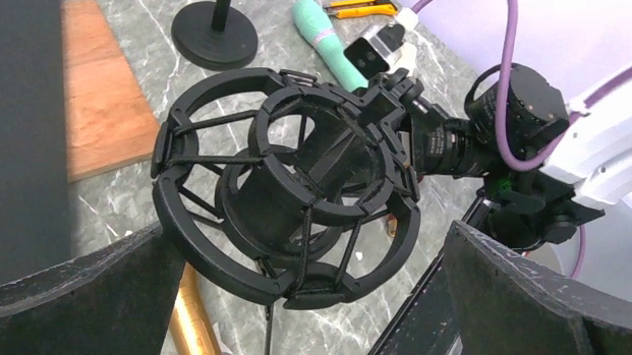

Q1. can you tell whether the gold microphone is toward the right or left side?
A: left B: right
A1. A

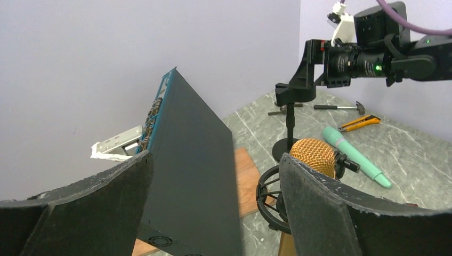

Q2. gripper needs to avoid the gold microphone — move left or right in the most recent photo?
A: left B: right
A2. A

